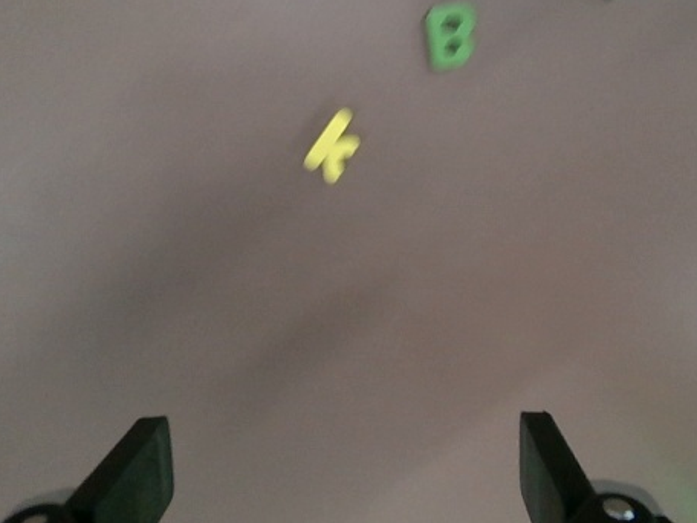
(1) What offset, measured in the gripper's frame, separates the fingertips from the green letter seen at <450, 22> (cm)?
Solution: right 4.7 cm, up 14.1 cm, forward 17.6 cm
